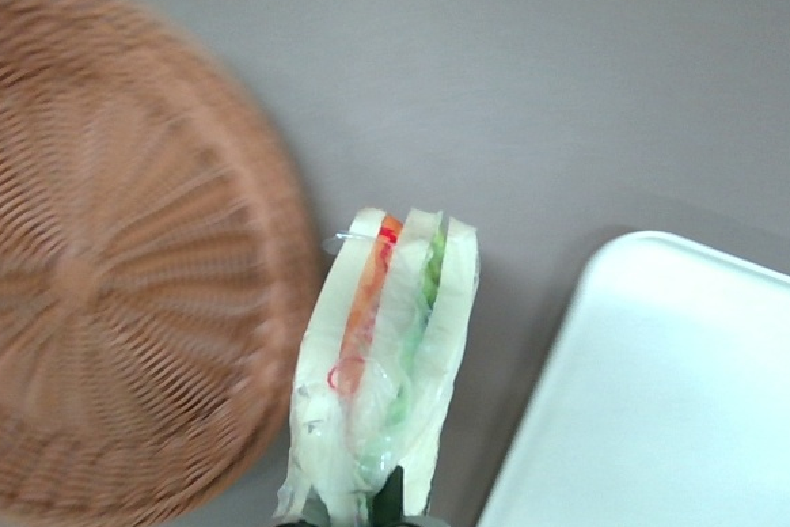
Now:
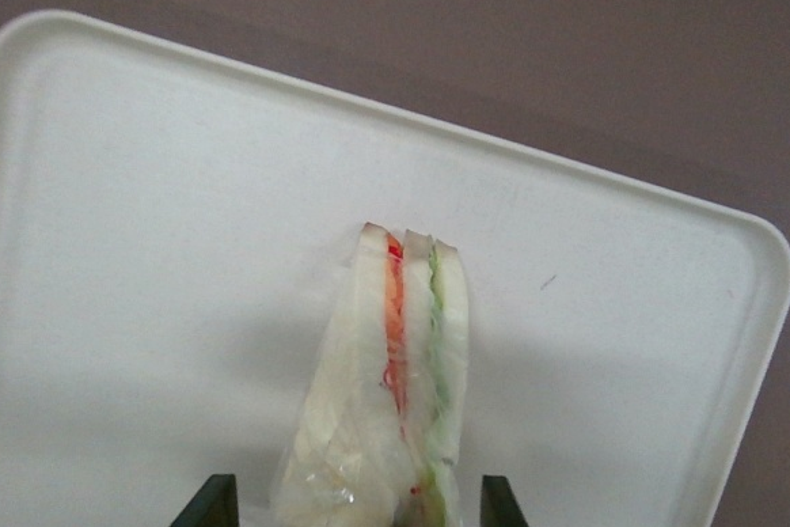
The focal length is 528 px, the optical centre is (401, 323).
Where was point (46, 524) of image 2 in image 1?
out of view
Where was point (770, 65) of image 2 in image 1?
out of view
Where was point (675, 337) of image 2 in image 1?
out of view
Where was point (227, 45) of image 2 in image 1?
[757, 246]
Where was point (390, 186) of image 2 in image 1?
out of view
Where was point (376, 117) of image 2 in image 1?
out of view
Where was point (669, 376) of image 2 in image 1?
out of view
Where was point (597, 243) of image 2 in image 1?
out of view
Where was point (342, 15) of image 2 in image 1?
out of view
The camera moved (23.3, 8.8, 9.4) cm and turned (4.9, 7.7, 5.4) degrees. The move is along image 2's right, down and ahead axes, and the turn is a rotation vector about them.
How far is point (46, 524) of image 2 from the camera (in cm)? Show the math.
Same point in image 1: out of view, so can't triangulate
Depth ≈ 25.3 cm
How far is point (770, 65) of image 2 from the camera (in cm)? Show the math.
Same point in image 1: out of view, so can't triangulate
Depth ≈ 25.5 cm
